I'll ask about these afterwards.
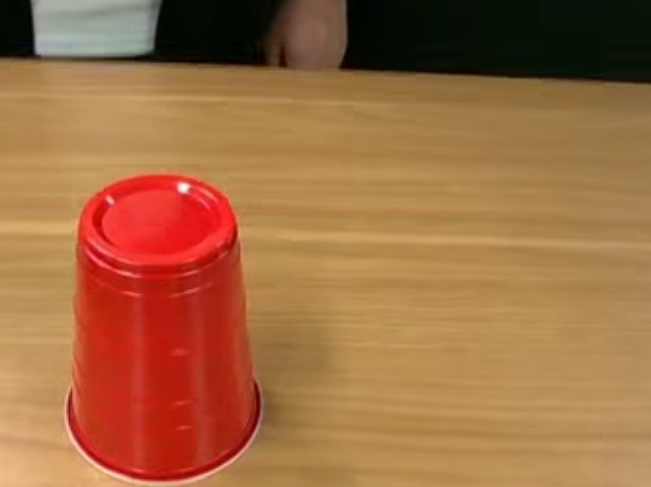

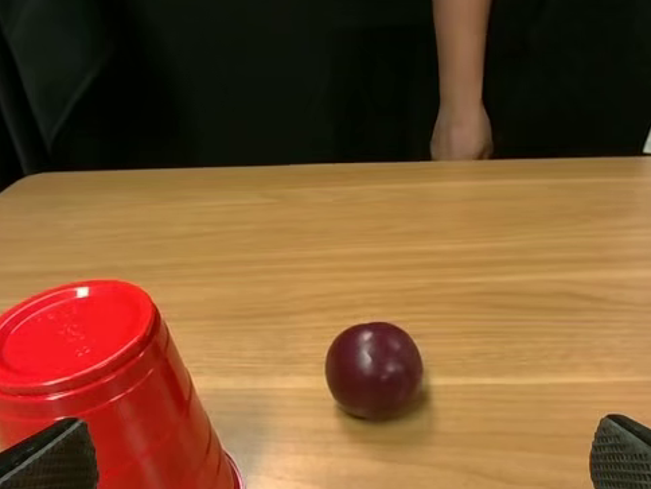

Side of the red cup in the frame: left.
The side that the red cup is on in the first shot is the left.
